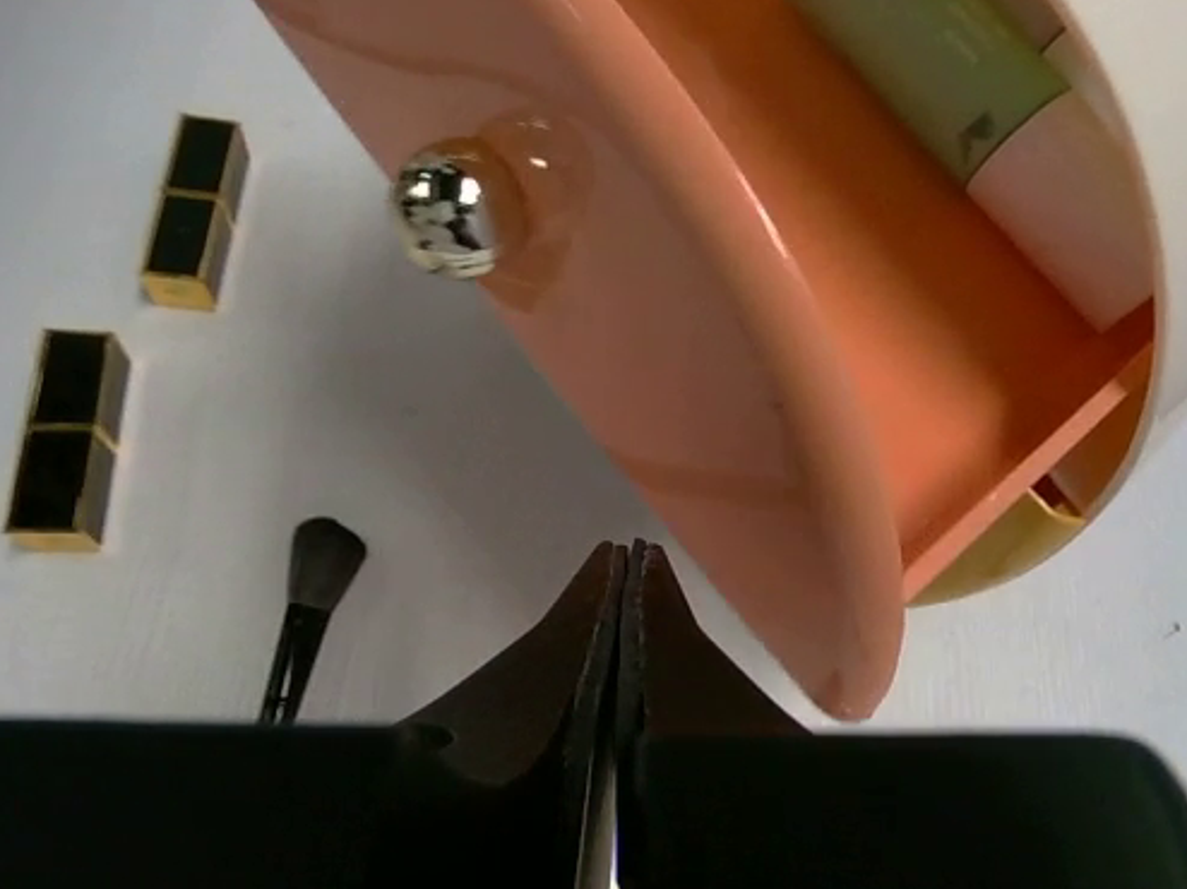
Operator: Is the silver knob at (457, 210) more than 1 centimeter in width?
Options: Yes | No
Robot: Yes
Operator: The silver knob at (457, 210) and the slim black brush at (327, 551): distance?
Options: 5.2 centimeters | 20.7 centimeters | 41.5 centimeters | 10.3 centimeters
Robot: 20.7 centimeters
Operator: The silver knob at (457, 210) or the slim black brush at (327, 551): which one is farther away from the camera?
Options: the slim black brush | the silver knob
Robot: the slim black brush
